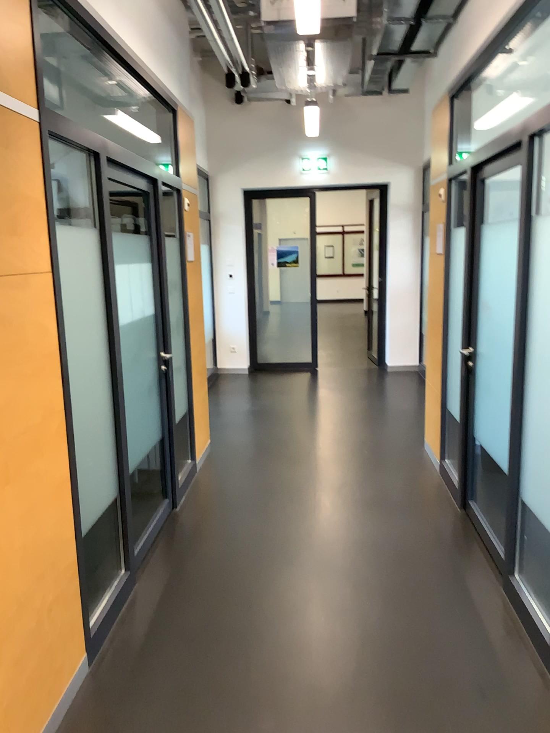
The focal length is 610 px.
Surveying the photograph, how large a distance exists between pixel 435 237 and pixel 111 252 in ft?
7.68

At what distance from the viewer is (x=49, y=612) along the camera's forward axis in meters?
2.08

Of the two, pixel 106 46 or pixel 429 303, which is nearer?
pixel 106 46

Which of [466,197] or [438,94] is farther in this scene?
[438,94]

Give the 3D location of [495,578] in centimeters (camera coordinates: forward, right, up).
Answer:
(299, 108, -108)

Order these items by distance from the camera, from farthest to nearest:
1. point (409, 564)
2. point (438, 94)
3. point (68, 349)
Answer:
point (438, 94) > point (409, 564) > point (68, 349)

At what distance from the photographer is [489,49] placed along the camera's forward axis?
2.93m

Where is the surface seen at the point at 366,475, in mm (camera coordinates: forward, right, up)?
(4422, 673, -847)

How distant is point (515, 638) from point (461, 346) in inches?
66.1

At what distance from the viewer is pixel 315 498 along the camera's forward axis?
13.3 feet

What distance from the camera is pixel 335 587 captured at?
117 inches

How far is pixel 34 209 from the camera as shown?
198 centimetres

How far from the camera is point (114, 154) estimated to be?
292 centimetres

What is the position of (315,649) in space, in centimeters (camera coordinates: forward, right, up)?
(251, 17, -120)

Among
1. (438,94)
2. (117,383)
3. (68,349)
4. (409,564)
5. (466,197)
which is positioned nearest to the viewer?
(68,349)

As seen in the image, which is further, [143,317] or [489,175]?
[143,317]

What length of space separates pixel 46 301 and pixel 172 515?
86.6 inches

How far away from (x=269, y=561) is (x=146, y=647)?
865 millimetres

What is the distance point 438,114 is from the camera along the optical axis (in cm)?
418

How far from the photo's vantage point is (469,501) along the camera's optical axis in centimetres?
368

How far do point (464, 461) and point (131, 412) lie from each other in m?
2.01

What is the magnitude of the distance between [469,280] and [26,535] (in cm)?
267

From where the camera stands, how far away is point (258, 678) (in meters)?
2.35
